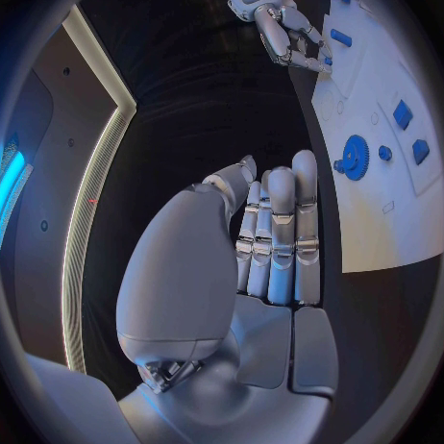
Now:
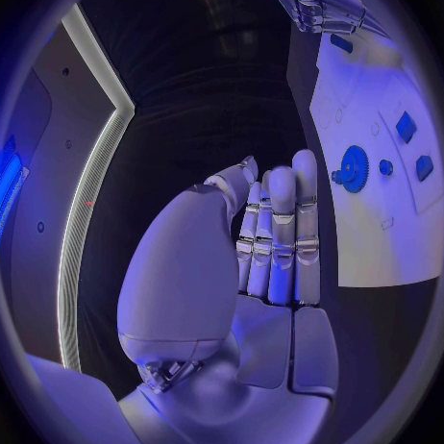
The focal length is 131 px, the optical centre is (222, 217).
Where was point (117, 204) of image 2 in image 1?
[121, 200]
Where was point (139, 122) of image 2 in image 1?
[141, 119]
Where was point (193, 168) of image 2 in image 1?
[197, 163]
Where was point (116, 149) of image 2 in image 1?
[119, 147]
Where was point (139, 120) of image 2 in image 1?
[141, 117]
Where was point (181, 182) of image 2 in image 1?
[184, 176]
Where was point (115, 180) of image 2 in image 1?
[118, 177]
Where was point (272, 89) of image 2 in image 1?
[274, 84]
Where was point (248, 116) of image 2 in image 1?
[250, 111]
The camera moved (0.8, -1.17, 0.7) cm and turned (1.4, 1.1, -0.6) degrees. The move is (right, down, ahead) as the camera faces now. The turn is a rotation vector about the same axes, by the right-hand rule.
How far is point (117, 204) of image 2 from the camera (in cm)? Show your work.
In image 1: (121, 200)
Lens distortion: too large to triangulate
Estimated depth ~ 90.7 cm
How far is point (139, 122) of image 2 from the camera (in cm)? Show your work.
In image 1: (141, 119)
Lens distortion: too large to triangulate
Estimated depth ~ 112.1 cm
